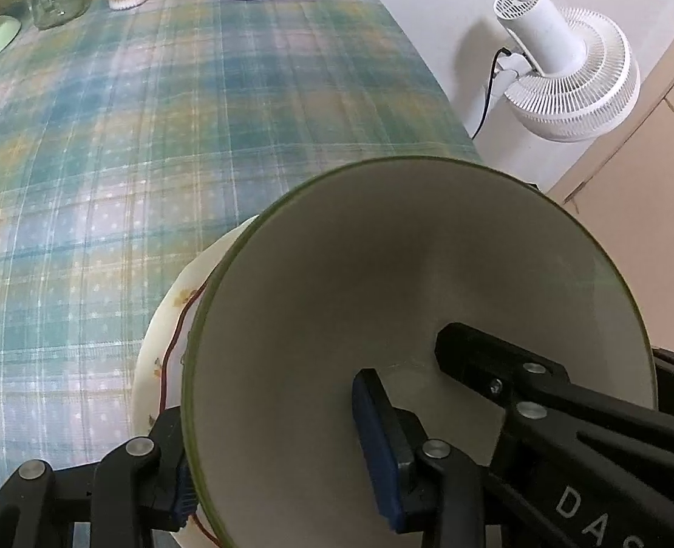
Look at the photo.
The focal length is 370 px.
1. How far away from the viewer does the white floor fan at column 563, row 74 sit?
18.3 inches
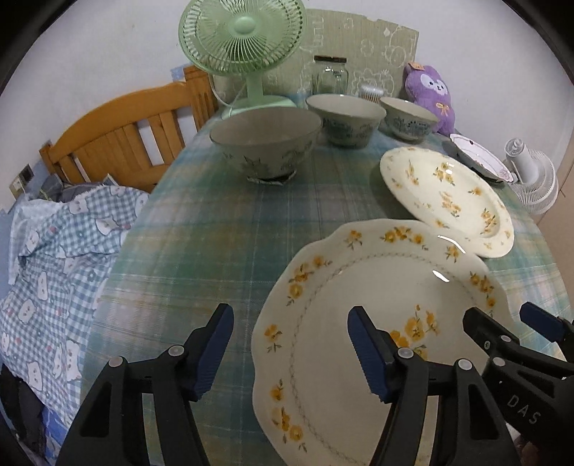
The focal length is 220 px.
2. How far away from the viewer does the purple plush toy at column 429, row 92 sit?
13.8 inches
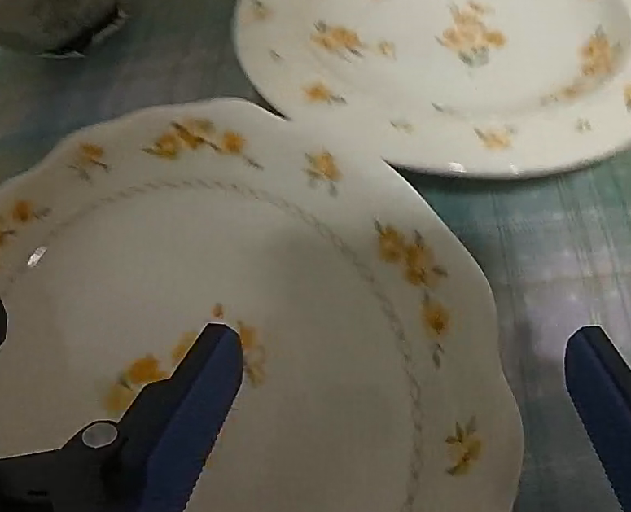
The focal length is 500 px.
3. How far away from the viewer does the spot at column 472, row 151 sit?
5.9 inches
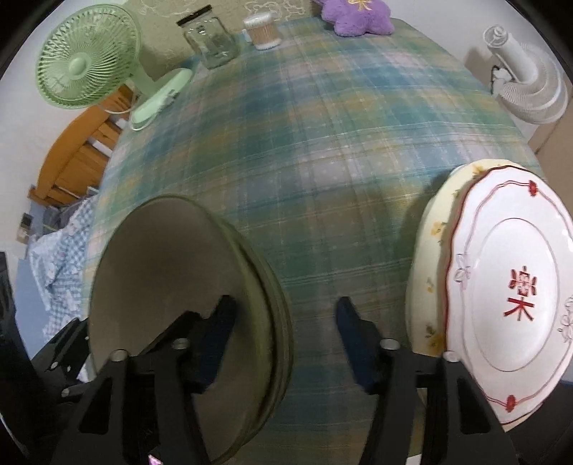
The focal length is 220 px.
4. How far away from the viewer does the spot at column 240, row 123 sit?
9.1 inches
